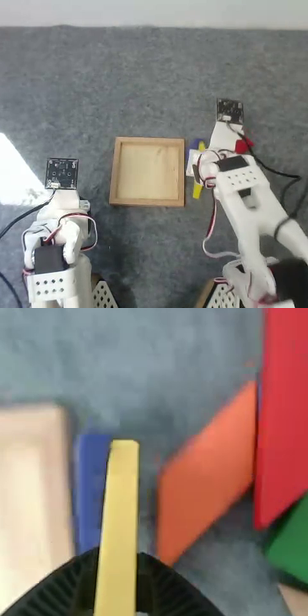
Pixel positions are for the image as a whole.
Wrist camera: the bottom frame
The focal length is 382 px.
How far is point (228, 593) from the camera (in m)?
0.15
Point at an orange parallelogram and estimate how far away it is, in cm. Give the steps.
Position in the image: (205, 485)
Endpoints: (183, 446), (237, 500)
Span in the image = sqrt((237 - 183)^2 + (500 - 446)^2) = 76 px
True span ≈ 2.8 cm
Distance = focal length * true span / span in the image = 382 * 2.8 / 76 = 14.1 cm
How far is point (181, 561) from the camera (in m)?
0.15
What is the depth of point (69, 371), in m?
0.16
